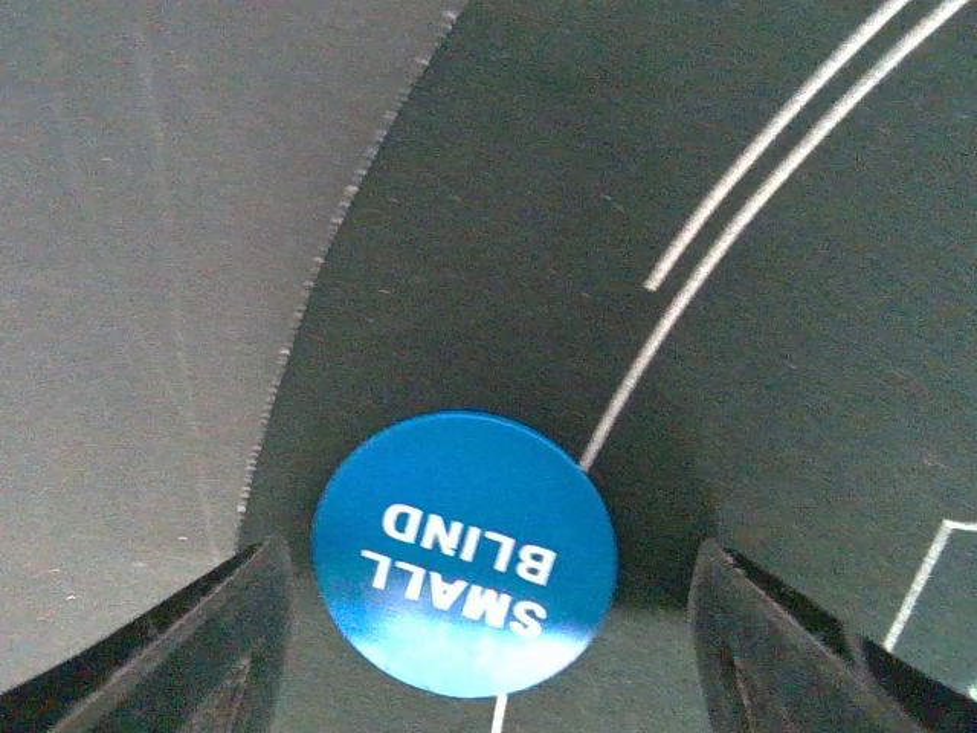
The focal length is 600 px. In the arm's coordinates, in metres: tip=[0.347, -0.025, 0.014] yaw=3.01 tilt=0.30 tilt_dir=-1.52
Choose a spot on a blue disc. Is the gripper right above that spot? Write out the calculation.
Blue disc: at (466, 555)
Where the gripper would land: (494, 577)
Offset right in the image ~ -0.003 m
Offset up in the image ~ 0.004 m
Image right, in the arm's axes = (cos(yaw), sin(yaw)) = (cos(3.01), sin(3.01)) = (-0.991, 0.131)
Image up, in the arm's axes = (-sin(yaw), cos(yaw)) = (-0.131, -0.991)
Move = offset right * image right + offset up * image up = -0.003 * (-0.991, 0.131) + 0.004 * (-0.131, -0.991) = (0.002, -0.004) m
Goal = tip + move = (0.347, -0.025) + (0.002, -0.004) = (0.349, -0.029) m
Distance to move = sqrt(0.002**2 + (-0.004)**2) = 0.004 m
Lined up (within 0.02 m)? 0.004 < 0.02, so yes
